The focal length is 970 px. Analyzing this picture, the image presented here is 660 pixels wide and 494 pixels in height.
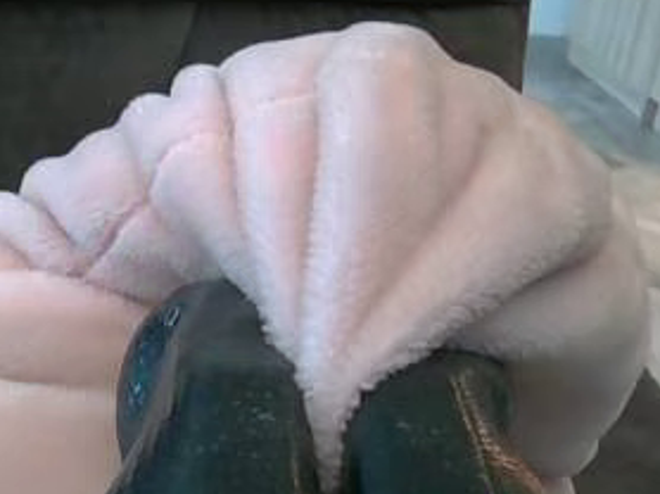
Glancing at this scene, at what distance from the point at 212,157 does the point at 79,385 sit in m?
0.04

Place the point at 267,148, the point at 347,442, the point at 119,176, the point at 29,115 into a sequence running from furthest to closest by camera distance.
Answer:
the point at 29,115 > the point at 119,176 > the point at 267,148 > the point at 347,442

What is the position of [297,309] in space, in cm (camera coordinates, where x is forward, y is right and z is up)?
(7.8, -0.3, -0.5)

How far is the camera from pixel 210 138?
99 millimetres

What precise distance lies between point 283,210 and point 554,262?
2.7cm

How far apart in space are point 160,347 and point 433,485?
3.3 cm

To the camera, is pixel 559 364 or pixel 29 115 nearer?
pixel 559 364

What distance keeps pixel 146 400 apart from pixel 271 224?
1.9 cm

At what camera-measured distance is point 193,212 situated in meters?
0.09

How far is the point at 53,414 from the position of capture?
0.357 feet

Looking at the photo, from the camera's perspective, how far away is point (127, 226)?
0.358ft

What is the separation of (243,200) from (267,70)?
0.072ft

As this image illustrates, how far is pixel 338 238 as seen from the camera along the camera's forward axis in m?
0.08

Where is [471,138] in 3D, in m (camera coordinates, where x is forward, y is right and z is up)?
(0.098, 0.014, 0.011)

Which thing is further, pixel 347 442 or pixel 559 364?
pixel 559 364

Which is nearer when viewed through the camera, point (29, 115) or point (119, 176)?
point (119, 176)

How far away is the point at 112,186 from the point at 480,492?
67 millimetres

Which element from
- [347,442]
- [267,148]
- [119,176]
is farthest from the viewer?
[119,176]

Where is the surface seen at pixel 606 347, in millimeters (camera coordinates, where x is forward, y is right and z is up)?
(101, 28, -10)

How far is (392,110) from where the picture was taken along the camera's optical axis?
0.307 ft

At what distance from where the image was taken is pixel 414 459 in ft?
0.21

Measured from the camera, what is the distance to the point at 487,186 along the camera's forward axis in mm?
94

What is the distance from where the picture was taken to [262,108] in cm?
9.8
